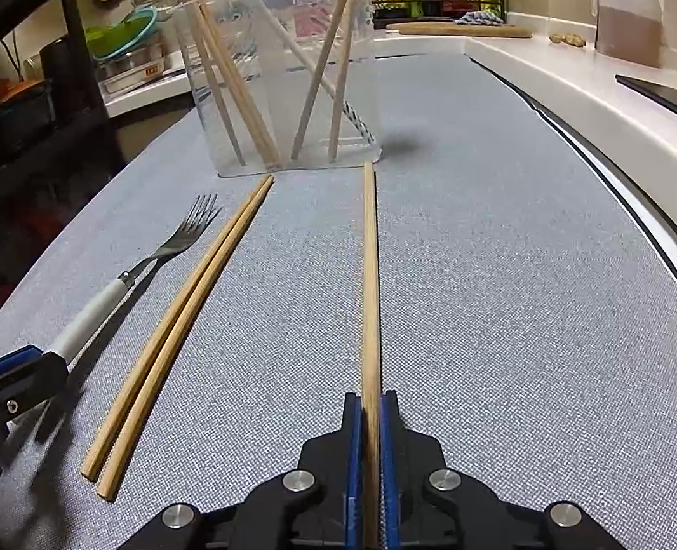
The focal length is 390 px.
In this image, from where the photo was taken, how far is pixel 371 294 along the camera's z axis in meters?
0.175

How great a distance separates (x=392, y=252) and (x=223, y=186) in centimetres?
17.0

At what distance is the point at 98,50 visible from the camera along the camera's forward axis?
3.029 feet

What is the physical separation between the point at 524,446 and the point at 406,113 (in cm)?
35.4

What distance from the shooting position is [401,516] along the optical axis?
0.067 metres

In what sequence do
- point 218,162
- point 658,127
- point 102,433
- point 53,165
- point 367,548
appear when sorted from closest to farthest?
point 367,548, point 102,433, point 658,127, point 218,162, point 53,165

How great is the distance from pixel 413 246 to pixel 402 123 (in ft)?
0.680

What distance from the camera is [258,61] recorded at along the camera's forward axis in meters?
0.253

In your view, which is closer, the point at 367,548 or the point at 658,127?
the point at 367,548

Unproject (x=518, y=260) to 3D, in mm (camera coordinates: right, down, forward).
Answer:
(88, -9, 178)

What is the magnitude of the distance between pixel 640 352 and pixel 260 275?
0.182 metres

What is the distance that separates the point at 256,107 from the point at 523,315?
0.240 m

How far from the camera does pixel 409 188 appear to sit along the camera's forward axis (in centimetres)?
24.8

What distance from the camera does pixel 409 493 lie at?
73mm

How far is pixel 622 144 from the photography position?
0.203 metres

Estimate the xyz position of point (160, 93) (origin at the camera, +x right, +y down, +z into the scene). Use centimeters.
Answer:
(-39.8, -41.0, 73.7)

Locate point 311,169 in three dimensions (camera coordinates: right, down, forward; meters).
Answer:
(-0.022, -0.082, 0.296)

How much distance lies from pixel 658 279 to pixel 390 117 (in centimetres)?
29.7

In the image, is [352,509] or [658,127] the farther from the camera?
[658,127]

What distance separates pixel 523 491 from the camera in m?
0.094

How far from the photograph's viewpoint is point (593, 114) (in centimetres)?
23.6

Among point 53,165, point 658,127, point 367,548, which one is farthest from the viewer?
point 53,165

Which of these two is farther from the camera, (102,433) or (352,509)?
(102,433)
